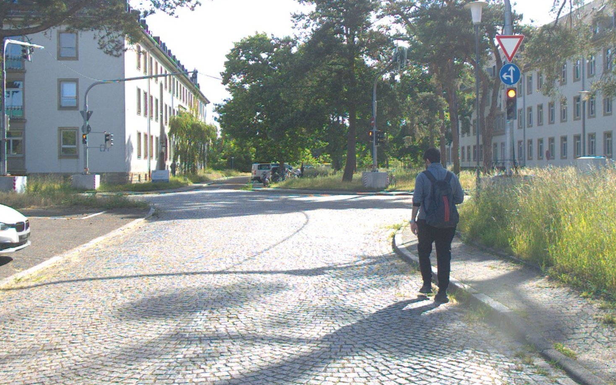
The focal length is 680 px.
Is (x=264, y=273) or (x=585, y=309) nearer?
(x=585, y=309)

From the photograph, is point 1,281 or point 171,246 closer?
point 1,281

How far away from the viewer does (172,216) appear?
21684 mm

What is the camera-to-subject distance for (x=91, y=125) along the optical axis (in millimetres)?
50956

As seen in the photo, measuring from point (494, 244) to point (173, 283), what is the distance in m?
5.56

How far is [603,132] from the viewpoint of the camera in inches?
2341

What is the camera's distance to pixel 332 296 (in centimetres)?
824

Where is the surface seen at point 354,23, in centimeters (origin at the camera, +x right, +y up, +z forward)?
(293, 1030, 4314)

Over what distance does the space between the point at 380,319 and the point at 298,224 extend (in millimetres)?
10984

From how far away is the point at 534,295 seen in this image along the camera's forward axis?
7729 millimetres

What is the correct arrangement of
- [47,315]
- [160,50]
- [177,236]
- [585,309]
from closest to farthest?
1. [585,309]
2. [47,315]
3. [177,236]
4. [160,50]

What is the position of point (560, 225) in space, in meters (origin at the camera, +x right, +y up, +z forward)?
(3.77, -0.47, 10.17)

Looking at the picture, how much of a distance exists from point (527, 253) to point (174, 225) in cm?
1083

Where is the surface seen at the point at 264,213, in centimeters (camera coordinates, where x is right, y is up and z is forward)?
(-138, -64, 2175)

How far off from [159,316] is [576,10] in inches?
856

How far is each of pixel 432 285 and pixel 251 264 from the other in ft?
11.8

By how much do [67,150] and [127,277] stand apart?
47.2 m

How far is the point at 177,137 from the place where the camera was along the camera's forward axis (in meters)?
72.4

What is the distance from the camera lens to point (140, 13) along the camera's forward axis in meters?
20.2

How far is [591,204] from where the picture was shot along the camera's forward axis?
9224 mm

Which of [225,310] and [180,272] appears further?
[180,272]

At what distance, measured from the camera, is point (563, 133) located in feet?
222

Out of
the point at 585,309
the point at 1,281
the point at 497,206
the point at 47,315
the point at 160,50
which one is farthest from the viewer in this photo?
the point at 160,50
